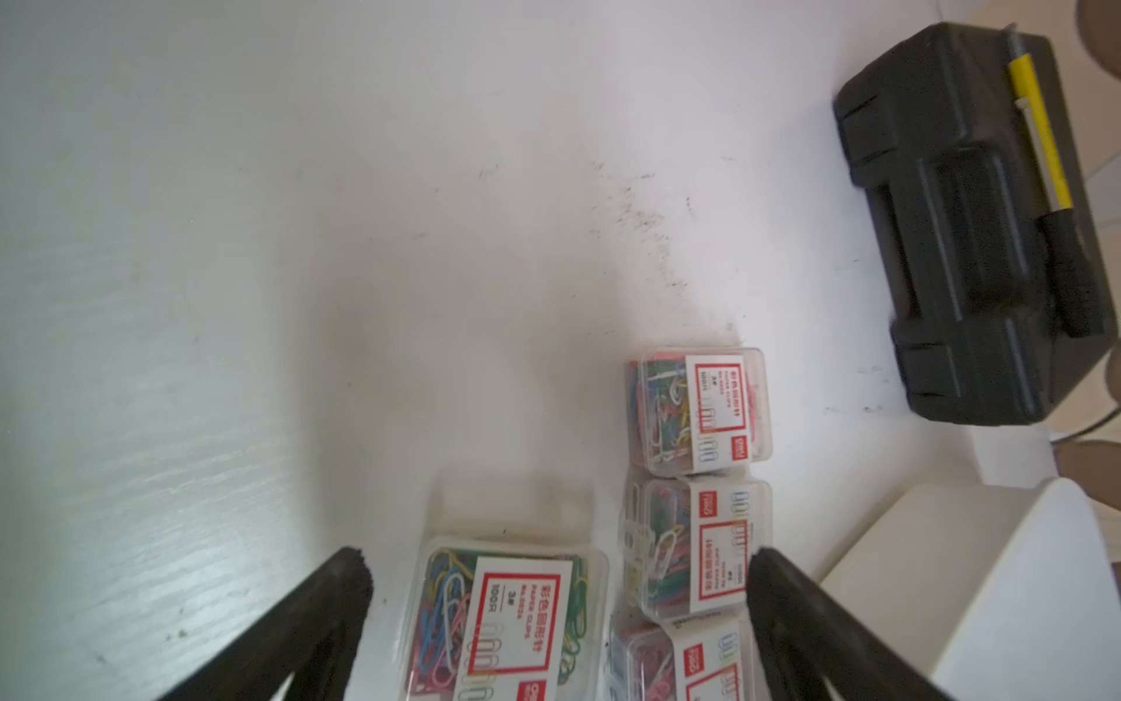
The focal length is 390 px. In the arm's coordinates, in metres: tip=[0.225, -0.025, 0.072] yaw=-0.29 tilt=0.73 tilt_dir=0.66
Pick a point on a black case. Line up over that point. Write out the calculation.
Black case: pixel (994, 354)
Going straight down, the gripper lands at: (483, 504)
Offset right in the picture ≈ 0.295 m
Offset up in the picture ≈ 0.062 m
Picture right, in the arm's axes = (cos(yaw), sin(yaw)) = (cos(-0.29), sin(-0.29)) = (0.958, -0.286)
Picture up, in the arm's axes = (-sin(yaw), cos(yaw)) = (0.286, 0.958)
Move = offset right × picture right + offset up × picture up = 0.295 × (0.958, -0.286) + 0.062 × (0.286, 0.958) = (0.300, -0.025) m
New position = tip + move = (0.225, -0.025) + (0.300, -0.025) = (0.525, -0.050) m
Length of the move = √(0.300² + (-0.025)²) = 0.301 m
Lined up already (within 0.02 m)? 0.301 ≥ 0.02, so no
